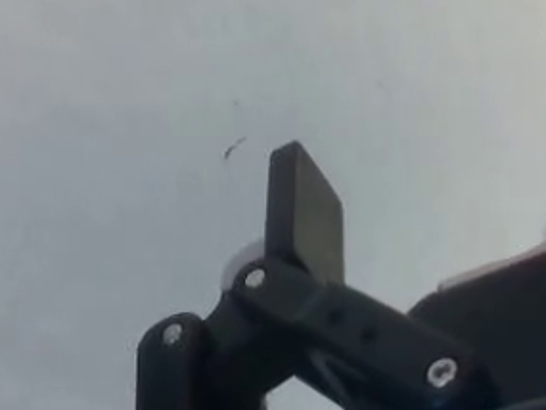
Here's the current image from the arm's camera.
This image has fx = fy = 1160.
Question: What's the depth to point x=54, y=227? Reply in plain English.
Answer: I'd say 22.9 inches.

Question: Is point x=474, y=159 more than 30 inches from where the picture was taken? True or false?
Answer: false

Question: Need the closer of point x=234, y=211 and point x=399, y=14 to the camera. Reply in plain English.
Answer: It's point x=399, y=14.

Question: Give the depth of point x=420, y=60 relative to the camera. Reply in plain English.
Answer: Depth: 19.7 inches.

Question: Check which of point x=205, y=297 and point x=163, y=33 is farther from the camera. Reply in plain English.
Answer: Probably point x=205, y=297.

